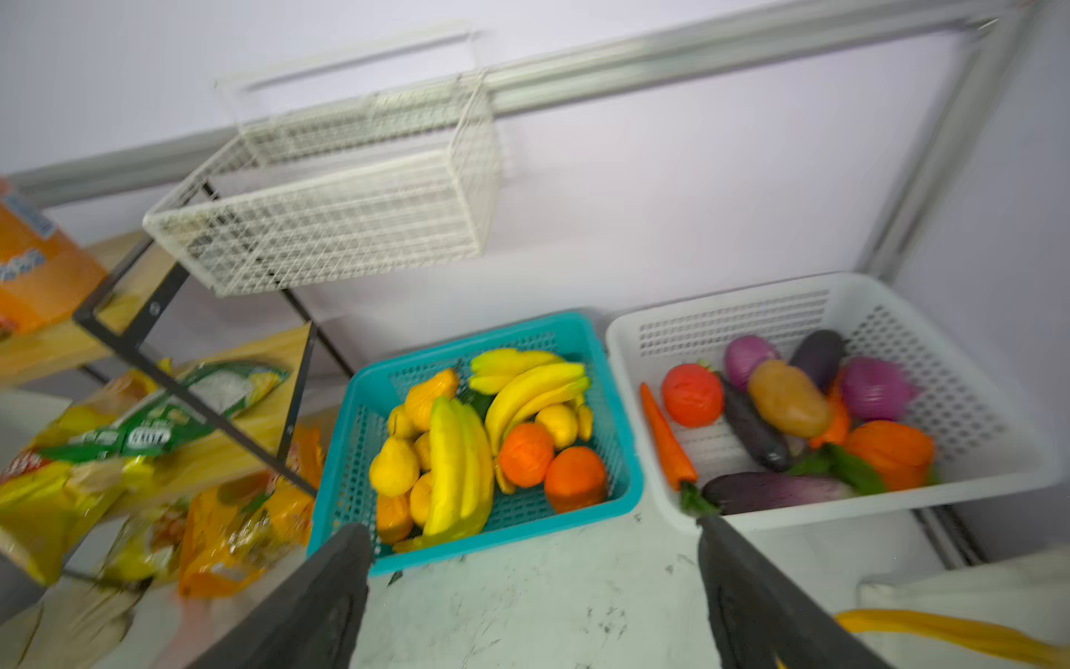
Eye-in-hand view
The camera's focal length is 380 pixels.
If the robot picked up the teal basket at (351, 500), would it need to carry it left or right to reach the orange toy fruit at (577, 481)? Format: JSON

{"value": "right"}

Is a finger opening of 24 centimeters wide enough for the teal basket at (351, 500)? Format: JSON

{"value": false}

